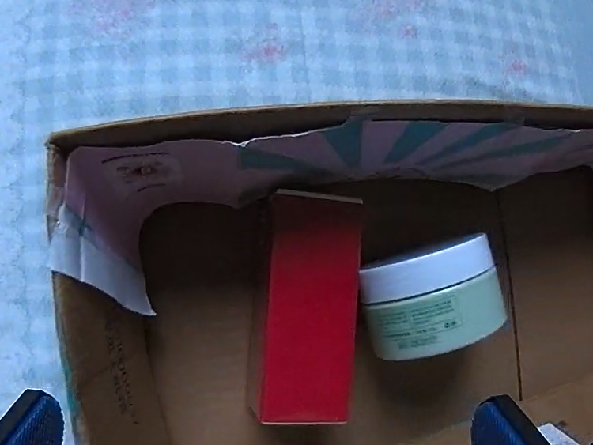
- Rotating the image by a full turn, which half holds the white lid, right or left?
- right
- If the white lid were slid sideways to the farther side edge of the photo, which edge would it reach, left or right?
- left
